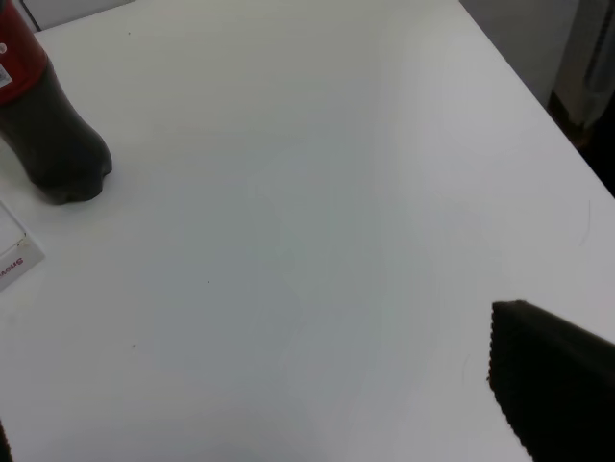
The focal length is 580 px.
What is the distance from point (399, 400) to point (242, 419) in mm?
97

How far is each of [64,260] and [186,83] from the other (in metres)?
0.22

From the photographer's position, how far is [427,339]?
377mm

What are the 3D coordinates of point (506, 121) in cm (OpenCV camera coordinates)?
(17.0, -9.5, 49.1)

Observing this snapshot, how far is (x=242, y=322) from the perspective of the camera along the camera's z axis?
0.40 m

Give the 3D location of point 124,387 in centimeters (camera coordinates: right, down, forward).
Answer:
(-11.7, 9.8, 37.6)

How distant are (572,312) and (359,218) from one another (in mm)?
161

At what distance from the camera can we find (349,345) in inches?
15.04

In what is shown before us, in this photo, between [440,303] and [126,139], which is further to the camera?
[126,139]

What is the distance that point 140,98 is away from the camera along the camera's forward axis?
1.892ft

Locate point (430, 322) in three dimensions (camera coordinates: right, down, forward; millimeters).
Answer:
(83, 58, 384)

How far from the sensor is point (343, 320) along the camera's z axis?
39.5 cm

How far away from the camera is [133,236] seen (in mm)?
464

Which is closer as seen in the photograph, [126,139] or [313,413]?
[313,413]

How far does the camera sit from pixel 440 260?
0.41 meters

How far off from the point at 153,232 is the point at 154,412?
0.508 ft

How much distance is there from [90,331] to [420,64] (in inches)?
14.76

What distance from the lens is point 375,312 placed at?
0.40m

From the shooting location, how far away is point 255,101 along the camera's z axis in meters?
0.55

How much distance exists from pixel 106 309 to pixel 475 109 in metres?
0.34
